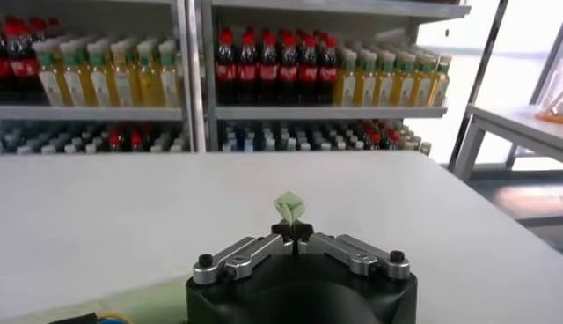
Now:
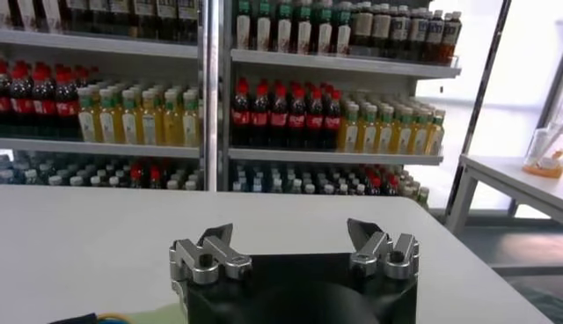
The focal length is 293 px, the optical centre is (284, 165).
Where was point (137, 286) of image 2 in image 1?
[99, 272]
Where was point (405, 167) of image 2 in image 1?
[405, 122]
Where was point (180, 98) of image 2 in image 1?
[156, 51]
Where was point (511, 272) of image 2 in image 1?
hidden
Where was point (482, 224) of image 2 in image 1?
[483, 178]
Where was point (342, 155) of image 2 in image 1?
[339, 110]
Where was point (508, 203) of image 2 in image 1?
[506, 156]
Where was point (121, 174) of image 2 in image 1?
[99, 141]
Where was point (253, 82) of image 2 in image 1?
[238, 31]
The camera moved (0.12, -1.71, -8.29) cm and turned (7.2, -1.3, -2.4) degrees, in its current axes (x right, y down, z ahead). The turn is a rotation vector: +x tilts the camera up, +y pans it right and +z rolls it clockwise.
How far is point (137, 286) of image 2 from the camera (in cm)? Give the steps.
In image 1: (99, 272)
Lens distortion: small
With the camera's turn undone = (99, 272) rotated by (-7.2, 1.3, 2.4) degrees = (93, 306)
Shift in x = 93 − 137 = -44 px
Pixels from centre = 93 − 284 = -191 px
Depth = (focal length × move right − pixels from centre × move ahead) / shift = (293 × 0.12 − (-191) × (-8.29)) / (-44) = (35.16 − 1583.39) / (-44) = -1548.23 / (-44) = 35.2 cm
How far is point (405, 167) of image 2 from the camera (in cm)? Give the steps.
In image 1: (405, 122)
Lens distortion: small
With the camera's turn undone = (405, 122) rotated by (-7.2, 1.3, 2.4) degrees = (413, 164)
Shift in x = 413 − 405 = 8 px, too small to triangulate
Depth by eye ≈ 182.0 cm
